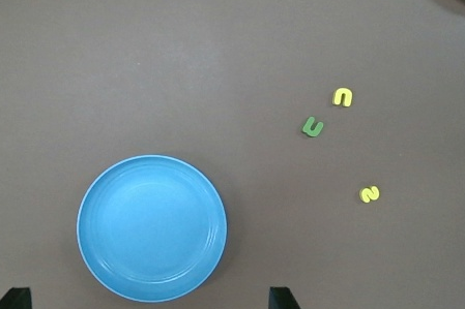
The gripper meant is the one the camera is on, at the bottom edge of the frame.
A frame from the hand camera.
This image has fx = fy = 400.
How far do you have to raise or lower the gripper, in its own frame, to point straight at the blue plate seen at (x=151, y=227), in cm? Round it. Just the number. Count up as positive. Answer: -9
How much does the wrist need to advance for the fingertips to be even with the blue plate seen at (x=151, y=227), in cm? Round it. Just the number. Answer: 38
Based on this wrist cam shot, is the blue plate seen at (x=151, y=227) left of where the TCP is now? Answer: Yes.
